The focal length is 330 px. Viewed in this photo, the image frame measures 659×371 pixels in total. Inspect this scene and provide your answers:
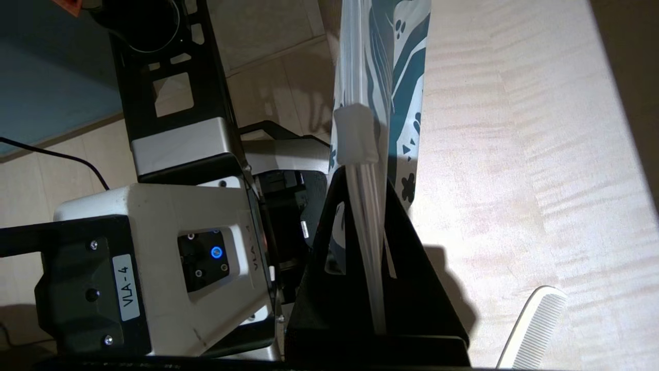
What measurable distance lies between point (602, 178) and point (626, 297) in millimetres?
91

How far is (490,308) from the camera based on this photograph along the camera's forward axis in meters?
0.263

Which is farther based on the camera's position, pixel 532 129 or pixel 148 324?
pixel 532 129

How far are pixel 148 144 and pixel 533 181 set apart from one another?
0.475 metres

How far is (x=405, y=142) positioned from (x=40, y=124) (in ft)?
4.739

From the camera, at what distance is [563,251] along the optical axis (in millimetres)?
256

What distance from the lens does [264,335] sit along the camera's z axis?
440mm

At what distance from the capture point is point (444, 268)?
27.1 centimetres

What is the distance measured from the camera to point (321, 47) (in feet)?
3.628

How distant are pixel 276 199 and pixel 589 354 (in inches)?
28.03

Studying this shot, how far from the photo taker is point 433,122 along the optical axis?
279mm

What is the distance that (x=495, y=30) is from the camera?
27.5 cm

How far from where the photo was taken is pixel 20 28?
748 mm

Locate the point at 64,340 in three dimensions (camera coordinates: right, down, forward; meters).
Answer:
(-0.164, 0.096, 0.202)

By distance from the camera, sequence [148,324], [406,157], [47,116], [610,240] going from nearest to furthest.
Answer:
[406,157] → [148,324] → [610,240] → [47,116]

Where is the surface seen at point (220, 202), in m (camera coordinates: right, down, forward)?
(-0.126, 0.020, 0.380)

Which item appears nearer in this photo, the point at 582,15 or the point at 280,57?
the point at 582,15

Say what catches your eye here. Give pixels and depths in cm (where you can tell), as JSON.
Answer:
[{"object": "comb", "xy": [533, 324], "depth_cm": 25.4}, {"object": "white slider clip", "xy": [354, 134]}, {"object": "bag", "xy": [396, 62]}]
